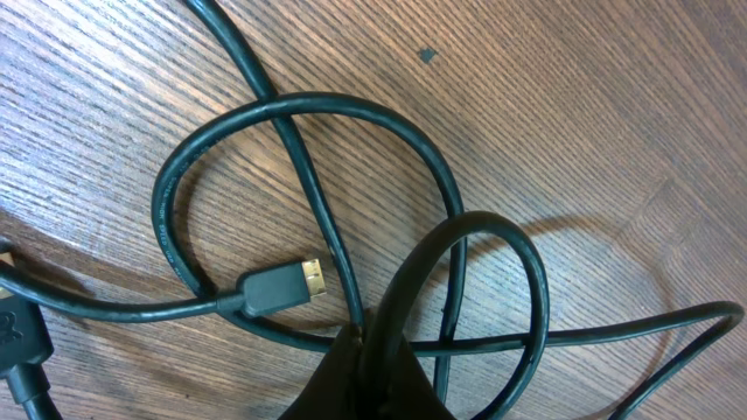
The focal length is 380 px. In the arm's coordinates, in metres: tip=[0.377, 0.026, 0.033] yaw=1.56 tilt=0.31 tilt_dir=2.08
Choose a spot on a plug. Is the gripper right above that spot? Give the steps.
Plug: at (278, 287)
Where the gripper would land: (340, 273)
Gap right in the picture ≈ -0.021 m
Gap up in the picture ≈ 0.000 m
Picture right, in the arm's axes = (cos(yaw), sin(yaw)) = (cos(1.56), sin(1.56)) = (0.011, 1.000)
Picture up, in the arm's axes = (-sin(yaw), cos(yaw)) = (-1.000, 0.011)
Move = gap right × picture right + gap up × picture up = -0.021 × (0.011, 1.000) + 0.000 × (-1.000, 0.011) = (0.000, -0.021) m
Target = tip + move = (0.377, 0.026) + (0.000, -0.021) = (0.377, 0.005) m
Distance to move = √(0.000² + (-0.021)²) = 0.021 m
Lined up (within 0.02 m)? 0.021 ≥ 0.02, so no
